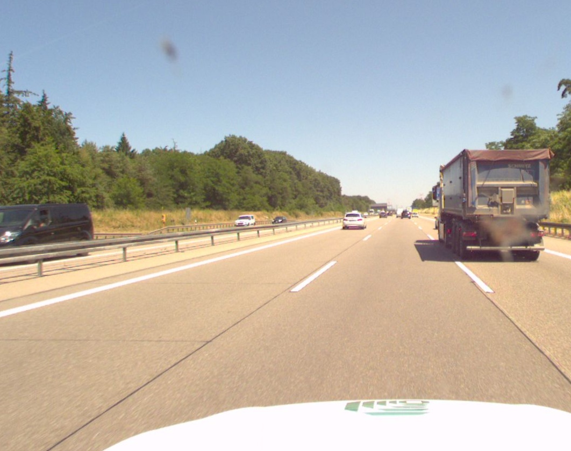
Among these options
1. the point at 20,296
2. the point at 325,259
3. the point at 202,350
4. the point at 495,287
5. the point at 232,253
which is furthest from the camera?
the point at 232,253

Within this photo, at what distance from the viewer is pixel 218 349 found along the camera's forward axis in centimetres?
605

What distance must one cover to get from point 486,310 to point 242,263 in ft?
32.0

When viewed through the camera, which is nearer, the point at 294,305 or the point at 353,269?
the point at 294,305

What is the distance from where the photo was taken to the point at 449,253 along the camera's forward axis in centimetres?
1748

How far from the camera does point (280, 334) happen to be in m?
6.62

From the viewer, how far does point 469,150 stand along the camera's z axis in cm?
1346

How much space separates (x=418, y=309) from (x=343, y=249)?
12992 millimetres

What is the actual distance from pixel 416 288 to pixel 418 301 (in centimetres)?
143

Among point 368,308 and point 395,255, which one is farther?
point 395,255

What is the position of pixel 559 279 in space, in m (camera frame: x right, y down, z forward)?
(6.01, 1.18, 10.52)

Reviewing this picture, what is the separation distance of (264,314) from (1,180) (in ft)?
218

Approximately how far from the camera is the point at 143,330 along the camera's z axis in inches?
283

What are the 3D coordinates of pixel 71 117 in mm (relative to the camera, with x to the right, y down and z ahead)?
(-30664, -15956, 84258)

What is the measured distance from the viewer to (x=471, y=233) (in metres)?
14.1

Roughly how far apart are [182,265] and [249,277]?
372cm

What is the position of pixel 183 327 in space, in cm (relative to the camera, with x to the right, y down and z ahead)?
(-125, 131, 727)

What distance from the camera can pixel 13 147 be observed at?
257 feet

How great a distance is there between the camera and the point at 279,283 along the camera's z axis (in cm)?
1133

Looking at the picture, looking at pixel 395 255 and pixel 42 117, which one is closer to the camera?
pixel 395 255

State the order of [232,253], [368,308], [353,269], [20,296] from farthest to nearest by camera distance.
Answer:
[232,253], [353,269], [20,296], [368,308]

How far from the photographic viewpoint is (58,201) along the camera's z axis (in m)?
67.3

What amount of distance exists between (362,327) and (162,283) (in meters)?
6.36
